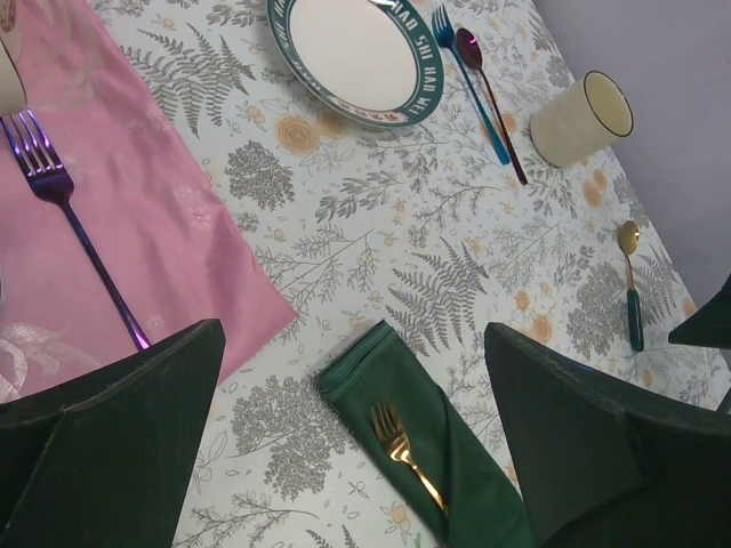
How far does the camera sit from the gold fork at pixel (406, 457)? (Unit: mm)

353 mm

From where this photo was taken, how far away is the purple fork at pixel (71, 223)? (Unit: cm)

29.5 cm

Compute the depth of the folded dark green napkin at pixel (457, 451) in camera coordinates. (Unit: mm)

361 mm

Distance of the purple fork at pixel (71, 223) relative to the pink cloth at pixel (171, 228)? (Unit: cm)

6.2 cm

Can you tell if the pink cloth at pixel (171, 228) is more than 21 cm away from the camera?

yes

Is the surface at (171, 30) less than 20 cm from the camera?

no

